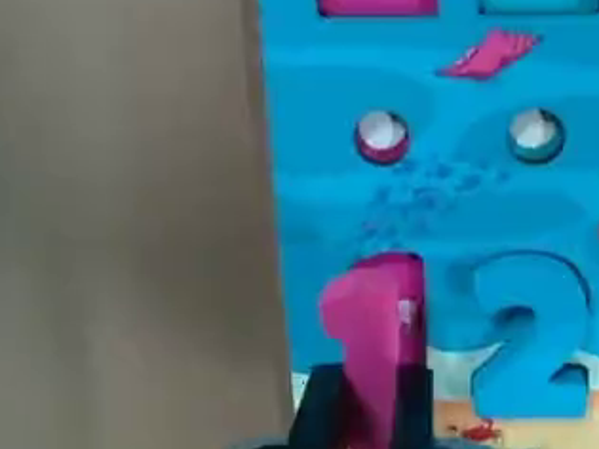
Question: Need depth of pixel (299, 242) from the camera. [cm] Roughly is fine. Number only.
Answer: 17

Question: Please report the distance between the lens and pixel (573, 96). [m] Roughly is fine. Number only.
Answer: 0.14

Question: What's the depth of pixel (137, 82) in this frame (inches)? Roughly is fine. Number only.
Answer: 7

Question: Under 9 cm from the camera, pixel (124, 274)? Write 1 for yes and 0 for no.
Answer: 0

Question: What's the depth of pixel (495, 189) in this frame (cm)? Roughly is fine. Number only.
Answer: 15

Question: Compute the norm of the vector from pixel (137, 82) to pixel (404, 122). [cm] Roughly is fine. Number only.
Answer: 6

